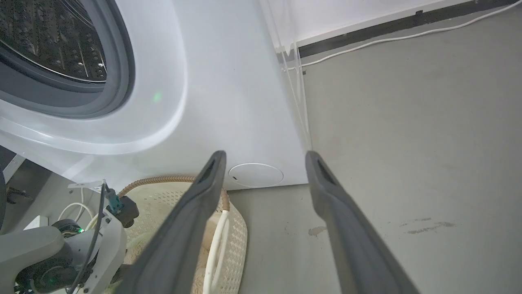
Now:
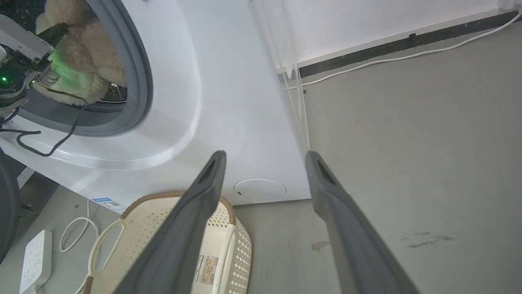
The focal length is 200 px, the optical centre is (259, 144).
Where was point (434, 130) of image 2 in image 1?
[439, 113]
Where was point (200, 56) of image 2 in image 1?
[183, 22]
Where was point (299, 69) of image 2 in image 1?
[299, 49]
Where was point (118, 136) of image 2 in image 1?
[103, 118]
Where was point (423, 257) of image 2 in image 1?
[422, 243]
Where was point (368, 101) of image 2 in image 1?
[371, 82]
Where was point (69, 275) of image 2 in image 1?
hidden
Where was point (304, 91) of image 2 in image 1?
[303, 72]
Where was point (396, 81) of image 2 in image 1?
[400, 62]
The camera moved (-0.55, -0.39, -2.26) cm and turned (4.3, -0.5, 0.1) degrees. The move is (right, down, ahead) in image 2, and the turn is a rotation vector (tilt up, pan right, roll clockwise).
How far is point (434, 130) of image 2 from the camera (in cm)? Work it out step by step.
Same point in image 1: (439, 113)
Lens distortion: too large to triangulate
Depth by eye ≈ 47.5 cm
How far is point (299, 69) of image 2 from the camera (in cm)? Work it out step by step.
Same point in image 1: (299, 49)
Lens distortion: small
Corrected for the turn = (299, 49) rotated by (-4.3, 0.5, -0.1) degrees = (299, 67)
Disparity in y = 67 - 69 = -2 px, too small to triangulate
Depth by eye ≈ 79.2 cm
